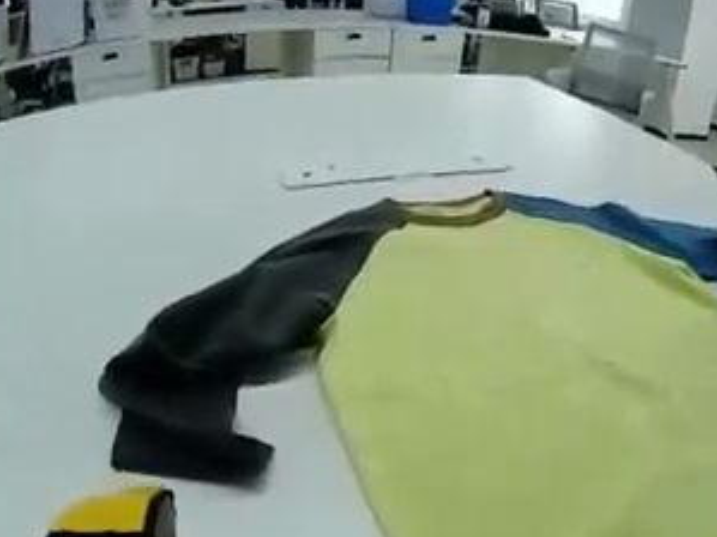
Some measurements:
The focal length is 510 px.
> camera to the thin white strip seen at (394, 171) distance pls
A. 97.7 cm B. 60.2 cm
B
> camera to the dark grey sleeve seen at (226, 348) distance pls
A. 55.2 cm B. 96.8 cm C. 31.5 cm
C
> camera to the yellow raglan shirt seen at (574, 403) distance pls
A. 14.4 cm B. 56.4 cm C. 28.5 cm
C
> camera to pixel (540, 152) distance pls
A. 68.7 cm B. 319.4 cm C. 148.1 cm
A
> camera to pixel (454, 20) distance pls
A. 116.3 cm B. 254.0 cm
B
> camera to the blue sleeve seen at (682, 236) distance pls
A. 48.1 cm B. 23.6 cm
A
